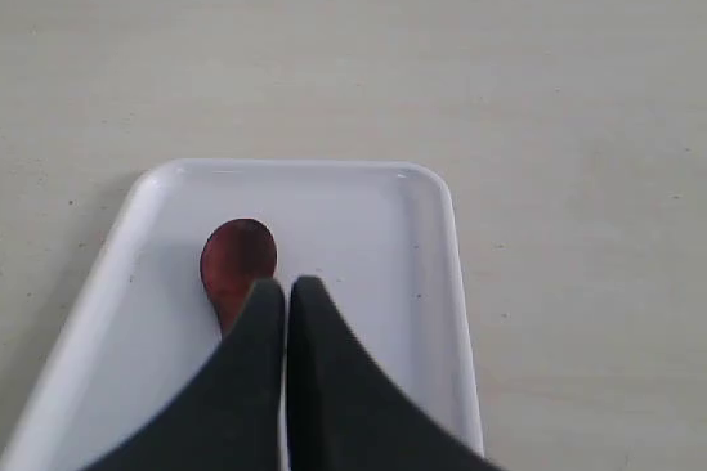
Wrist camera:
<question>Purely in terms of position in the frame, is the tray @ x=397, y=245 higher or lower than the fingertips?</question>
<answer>Higher.</answer>
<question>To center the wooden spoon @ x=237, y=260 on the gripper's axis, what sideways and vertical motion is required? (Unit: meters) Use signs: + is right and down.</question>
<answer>(-0.027, 0.099)</answer>
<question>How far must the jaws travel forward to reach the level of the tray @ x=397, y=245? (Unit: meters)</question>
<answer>0.220</answer>
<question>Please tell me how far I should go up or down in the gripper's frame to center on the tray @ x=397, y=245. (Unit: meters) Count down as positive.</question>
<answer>0.104</answer>
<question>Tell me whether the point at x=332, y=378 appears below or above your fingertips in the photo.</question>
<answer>Below.</answer>
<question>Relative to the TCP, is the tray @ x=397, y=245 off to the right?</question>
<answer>Yes.</answer>
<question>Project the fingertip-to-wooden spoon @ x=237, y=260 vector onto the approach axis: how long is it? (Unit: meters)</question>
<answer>0.195</answer>
